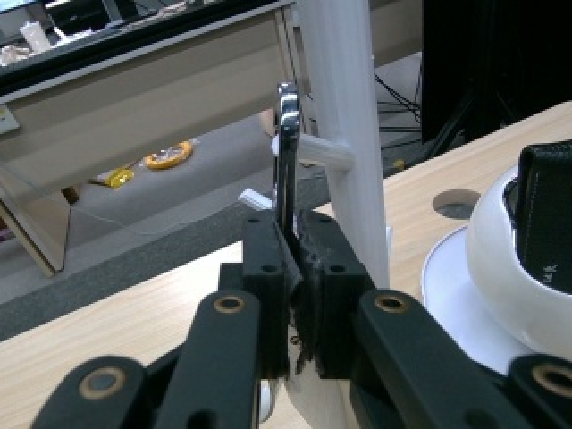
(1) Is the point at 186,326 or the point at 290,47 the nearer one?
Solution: point at 186,326
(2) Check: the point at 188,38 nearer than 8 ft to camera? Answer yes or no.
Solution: Yes.
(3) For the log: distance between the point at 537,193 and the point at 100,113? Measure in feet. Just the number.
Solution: 4.3
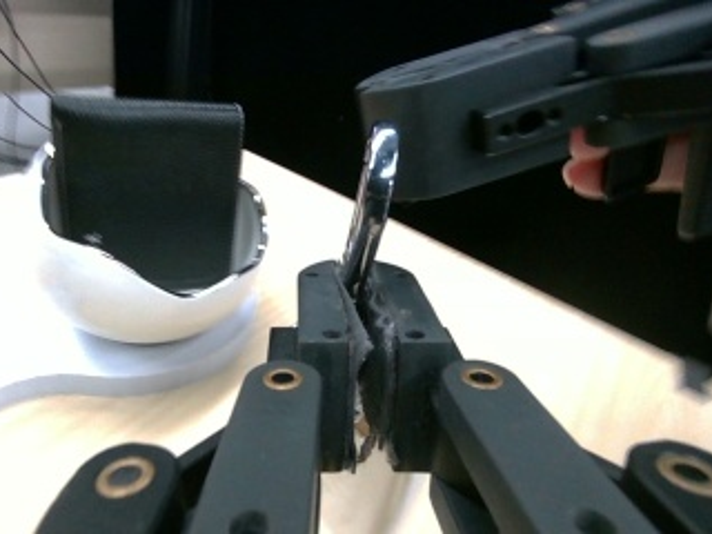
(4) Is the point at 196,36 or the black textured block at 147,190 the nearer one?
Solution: black textured block at 147,190
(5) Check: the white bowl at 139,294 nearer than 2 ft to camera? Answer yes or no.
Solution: Yes.
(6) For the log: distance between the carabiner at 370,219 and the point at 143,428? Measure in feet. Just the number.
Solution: 0.7
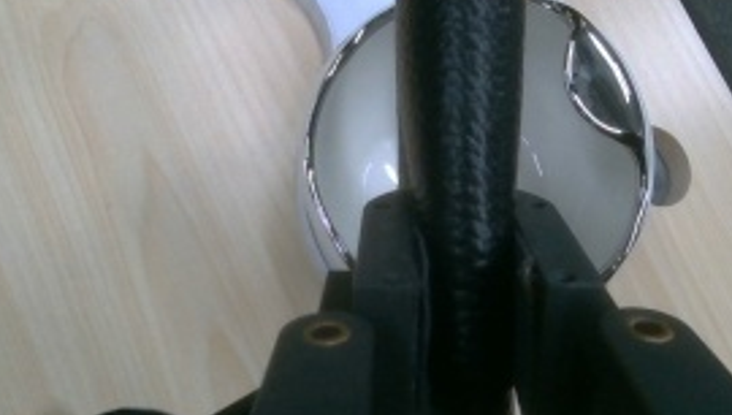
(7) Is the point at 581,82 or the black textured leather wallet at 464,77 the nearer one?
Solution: black textured leather wallet at 464,77
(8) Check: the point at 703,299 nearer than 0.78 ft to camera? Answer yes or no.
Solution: No.
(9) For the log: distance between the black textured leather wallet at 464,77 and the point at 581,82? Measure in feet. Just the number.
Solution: 0.4
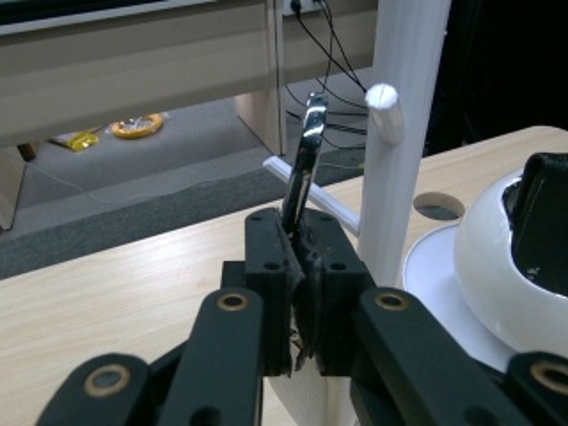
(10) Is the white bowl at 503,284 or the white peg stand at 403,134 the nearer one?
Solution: white peg stand
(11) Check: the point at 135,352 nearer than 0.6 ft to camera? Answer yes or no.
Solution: No.
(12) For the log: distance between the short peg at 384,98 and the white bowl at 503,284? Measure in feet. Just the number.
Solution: 0.5
